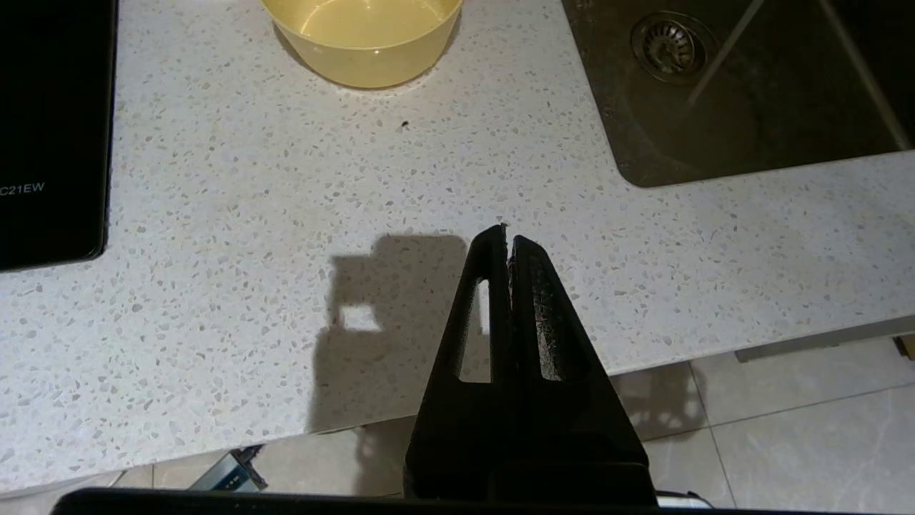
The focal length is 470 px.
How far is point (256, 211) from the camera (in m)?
0.260
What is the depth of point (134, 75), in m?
0.283
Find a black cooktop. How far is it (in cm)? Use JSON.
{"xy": [58, 31], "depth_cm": 28.7}
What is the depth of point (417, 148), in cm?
27.7
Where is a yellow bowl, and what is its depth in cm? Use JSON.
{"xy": [369, 56], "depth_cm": 25.4}
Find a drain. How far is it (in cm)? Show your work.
Position in the image: (672, 41)
Edges: (635, 25), (704, 65)
Apparent span = sqrt((704 - 635)^2 + (65 - 25)^2) = 80 px
Physical span: about 5.3 cm
Depth = focal length * physical span / apparent span = 470 * 5.3 / 80 = 31.1 cm
